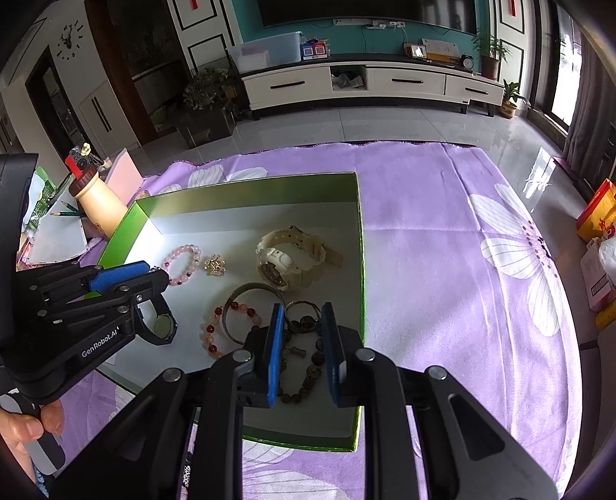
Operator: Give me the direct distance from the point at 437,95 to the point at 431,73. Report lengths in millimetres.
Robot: About 185 mm, straight-line.
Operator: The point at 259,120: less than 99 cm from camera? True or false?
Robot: false
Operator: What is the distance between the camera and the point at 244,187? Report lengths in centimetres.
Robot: Looks like 22.3 cm.
